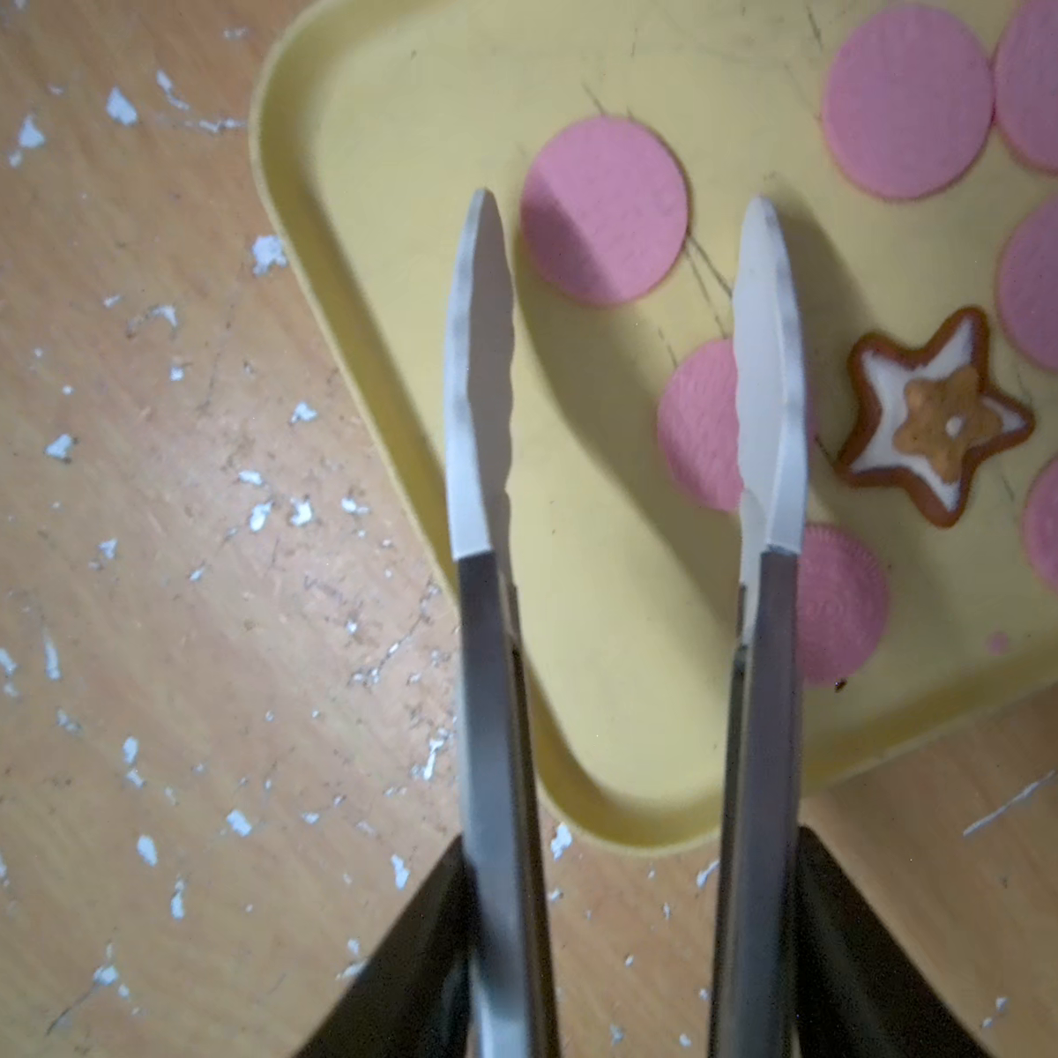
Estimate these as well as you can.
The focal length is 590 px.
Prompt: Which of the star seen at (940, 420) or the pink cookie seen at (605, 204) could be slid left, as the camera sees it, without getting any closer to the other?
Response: The pink cookie

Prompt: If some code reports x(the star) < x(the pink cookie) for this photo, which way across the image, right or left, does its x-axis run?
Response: Left

